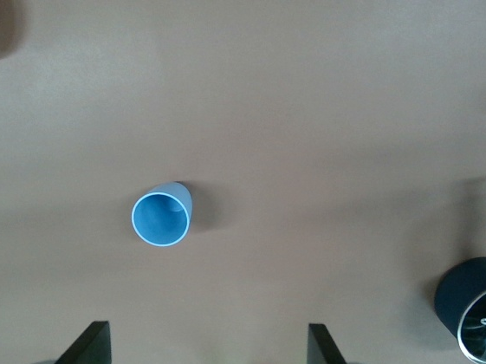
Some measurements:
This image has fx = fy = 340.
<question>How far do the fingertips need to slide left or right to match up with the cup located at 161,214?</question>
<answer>Left 10.0 centimeters.</answer>
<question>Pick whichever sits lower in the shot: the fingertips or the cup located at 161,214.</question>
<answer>The fingertips.</answer>
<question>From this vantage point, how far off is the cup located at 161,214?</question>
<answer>Around 52.6 centimeters.</answer>
